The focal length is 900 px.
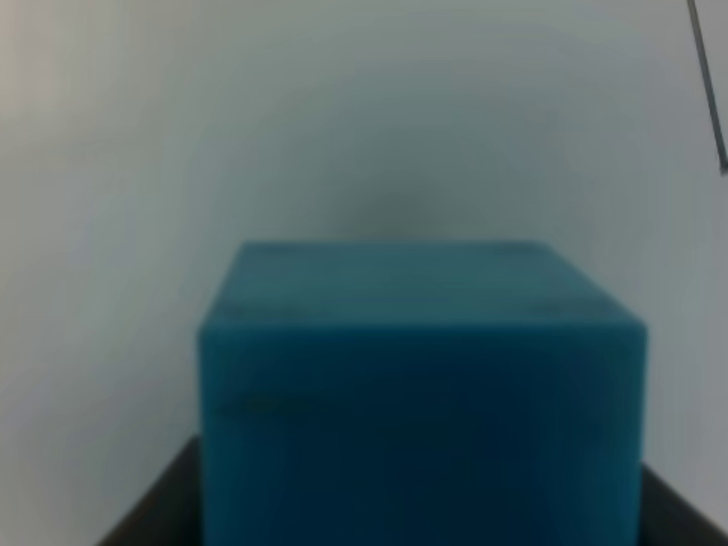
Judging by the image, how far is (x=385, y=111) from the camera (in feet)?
0.78

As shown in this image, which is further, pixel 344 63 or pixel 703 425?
pixel 703 425

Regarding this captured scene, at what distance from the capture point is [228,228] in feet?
0.75

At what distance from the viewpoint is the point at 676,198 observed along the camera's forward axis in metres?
0.26

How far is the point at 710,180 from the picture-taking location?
26.0 cm

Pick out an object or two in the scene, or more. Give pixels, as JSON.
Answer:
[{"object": "block", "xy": [424, 416]}]

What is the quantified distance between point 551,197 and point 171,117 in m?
0.10

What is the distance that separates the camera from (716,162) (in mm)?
260

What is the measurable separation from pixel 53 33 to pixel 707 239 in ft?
0.61

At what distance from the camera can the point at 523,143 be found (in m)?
0.24

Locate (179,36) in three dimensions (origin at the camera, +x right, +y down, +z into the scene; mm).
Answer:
(-46, -59, 225)

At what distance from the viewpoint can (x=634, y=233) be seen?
10.09 inches

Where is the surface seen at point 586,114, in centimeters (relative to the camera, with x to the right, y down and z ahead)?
(6.1, -4.3, 24.8)

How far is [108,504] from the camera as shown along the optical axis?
0.766 ft

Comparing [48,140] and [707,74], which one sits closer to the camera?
[48,140]

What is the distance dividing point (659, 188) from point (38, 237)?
6.57 inches
